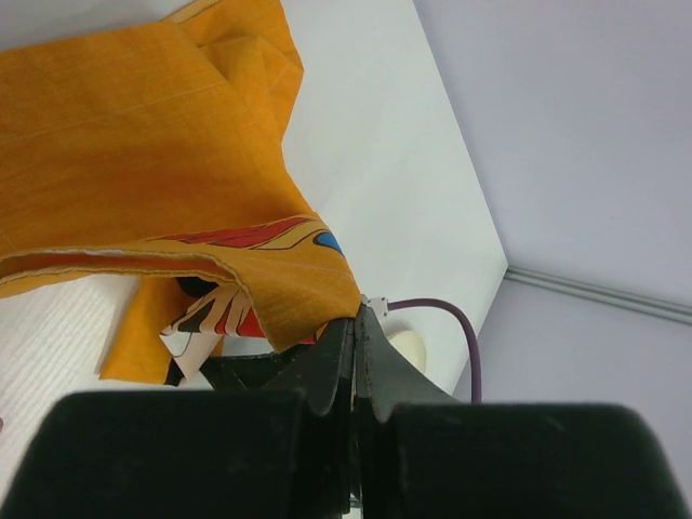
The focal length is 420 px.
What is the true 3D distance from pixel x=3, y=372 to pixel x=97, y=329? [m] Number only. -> 0.064
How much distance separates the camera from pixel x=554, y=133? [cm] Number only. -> 63.2
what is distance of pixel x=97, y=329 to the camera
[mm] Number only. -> 339
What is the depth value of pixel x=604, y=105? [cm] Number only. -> 54.8
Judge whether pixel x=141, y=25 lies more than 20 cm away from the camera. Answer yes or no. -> yes
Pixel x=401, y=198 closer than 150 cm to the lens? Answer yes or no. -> yes
